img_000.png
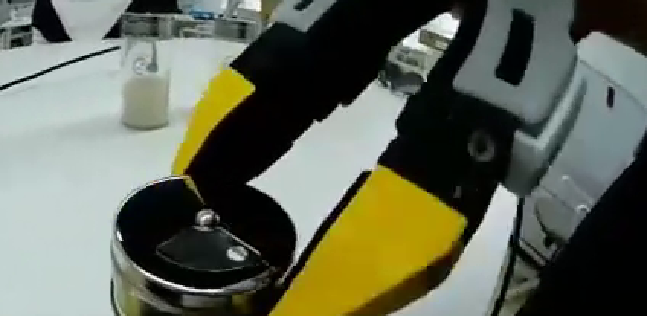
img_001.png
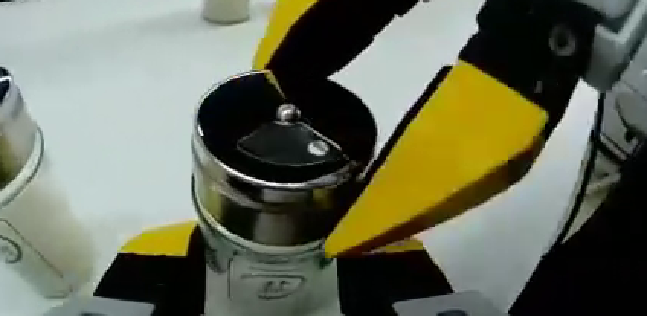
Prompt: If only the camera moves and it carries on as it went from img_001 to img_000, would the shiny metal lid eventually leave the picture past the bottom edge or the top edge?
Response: the bottom edge

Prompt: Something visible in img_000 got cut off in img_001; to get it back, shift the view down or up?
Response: up

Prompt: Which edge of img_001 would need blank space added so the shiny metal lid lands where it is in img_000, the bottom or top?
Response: top

